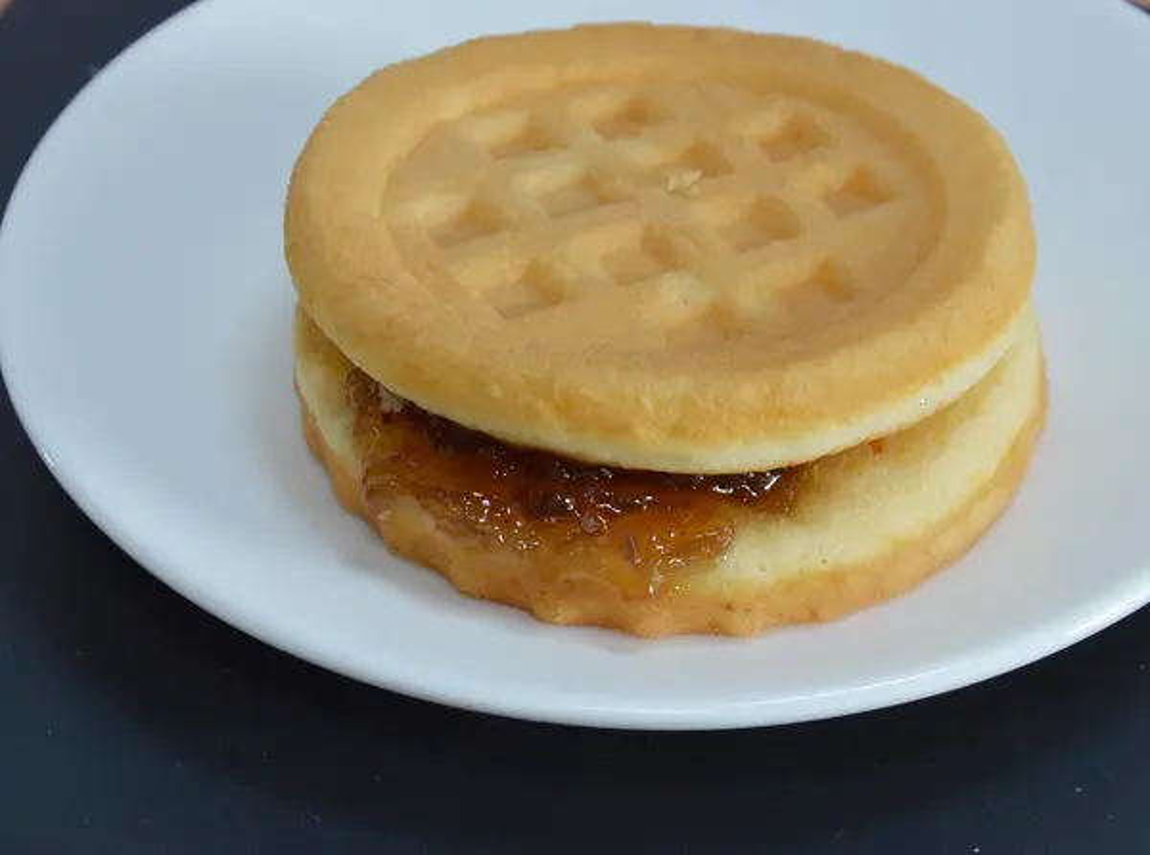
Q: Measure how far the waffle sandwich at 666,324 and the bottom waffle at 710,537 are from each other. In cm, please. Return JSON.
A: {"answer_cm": 2.9}
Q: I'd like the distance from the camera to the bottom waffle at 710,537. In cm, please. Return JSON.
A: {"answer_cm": 27.7}
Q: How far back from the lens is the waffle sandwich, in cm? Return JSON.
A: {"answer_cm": 28.6}
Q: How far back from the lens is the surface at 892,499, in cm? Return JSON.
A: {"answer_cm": 28.5}
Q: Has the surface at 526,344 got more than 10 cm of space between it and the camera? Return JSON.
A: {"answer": true}
